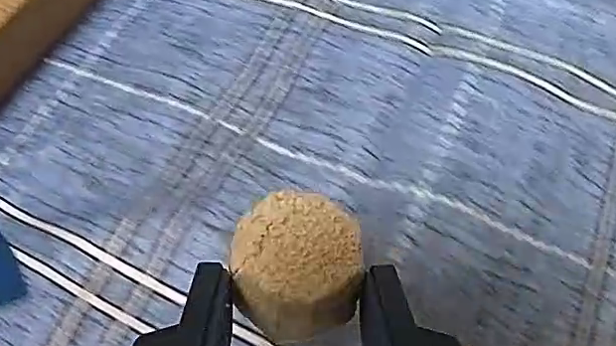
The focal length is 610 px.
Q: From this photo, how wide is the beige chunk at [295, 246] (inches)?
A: Around 1.0 in
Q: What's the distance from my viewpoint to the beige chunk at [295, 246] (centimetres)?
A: Around 11.8 cm
